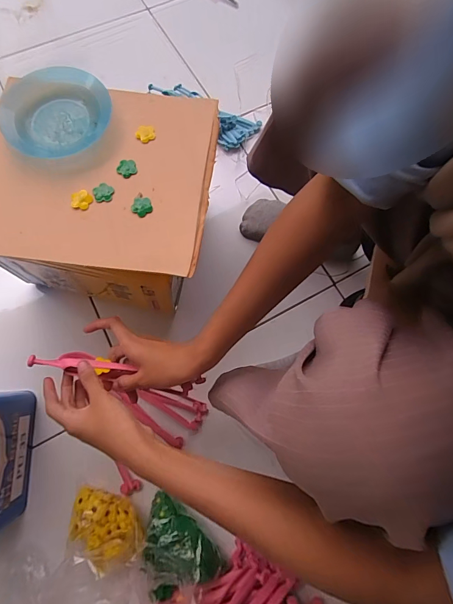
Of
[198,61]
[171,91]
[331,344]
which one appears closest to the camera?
[331,344]

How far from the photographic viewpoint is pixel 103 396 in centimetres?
34.4

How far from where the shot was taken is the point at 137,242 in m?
0.36

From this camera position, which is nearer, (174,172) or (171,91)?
(174,172)

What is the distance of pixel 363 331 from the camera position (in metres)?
0.27

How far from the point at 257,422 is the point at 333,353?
8.2 centimetres

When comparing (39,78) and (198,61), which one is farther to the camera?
(198,61)

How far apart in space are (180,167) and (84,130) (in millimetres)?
125

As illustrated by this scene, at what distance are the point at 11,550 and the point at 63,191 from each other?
490 mm

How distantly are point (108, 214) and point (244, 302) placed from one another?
179mm

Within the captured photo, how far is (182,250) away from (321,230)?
0.14 meters

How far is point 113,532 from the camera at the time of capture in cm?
49.0

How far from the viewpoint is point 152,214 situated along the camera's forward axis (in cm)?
36.8

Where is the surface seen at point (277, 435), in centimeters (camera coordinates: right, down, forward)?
(3.1, 8.4, 24.8)

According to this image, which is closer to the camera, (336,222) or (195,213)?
(336,222)

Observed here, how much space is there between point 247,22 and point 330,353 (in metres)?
0.95

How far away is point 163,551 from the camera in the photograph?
480 mm

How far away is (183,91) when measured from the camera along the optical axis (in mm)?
662

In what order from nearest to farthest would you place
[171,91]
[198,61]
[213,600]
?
[213,600], [171,91], [198,61]

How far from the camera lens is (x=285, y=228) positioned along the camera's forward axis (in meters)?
0.32

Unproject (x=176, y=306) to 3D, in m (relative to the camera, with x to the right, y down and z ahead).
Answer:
(-0.088, 0.002, 0.588)

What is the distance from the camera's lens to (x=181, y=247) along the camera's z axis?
36.1 centimetres

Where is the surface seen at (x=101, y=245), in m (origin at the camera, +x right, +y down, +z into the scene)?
(-0.136, -0.063, 0.353)
